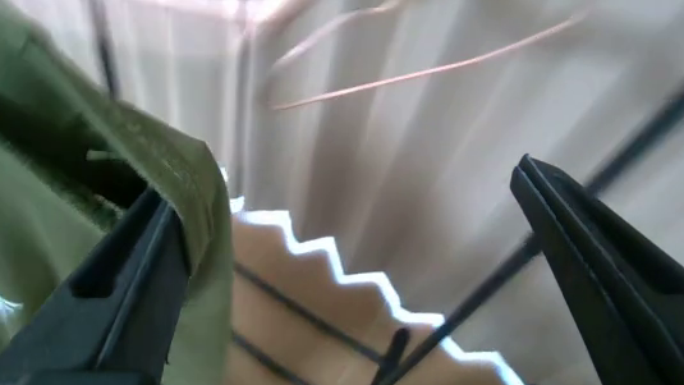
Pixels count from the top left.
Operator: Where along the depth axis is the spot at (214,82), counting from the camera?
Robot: ~881 mm
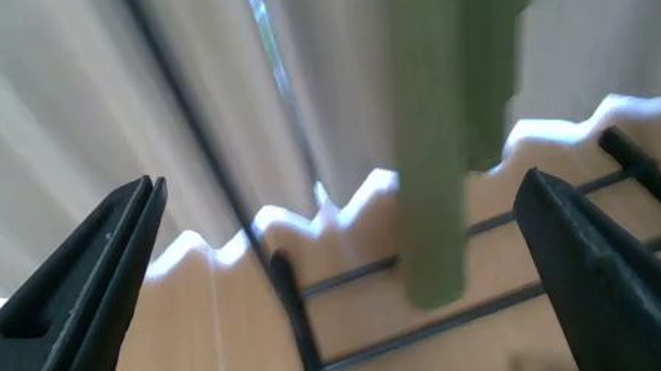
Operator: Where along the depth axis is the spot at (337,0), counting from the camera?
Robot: ~702 mm
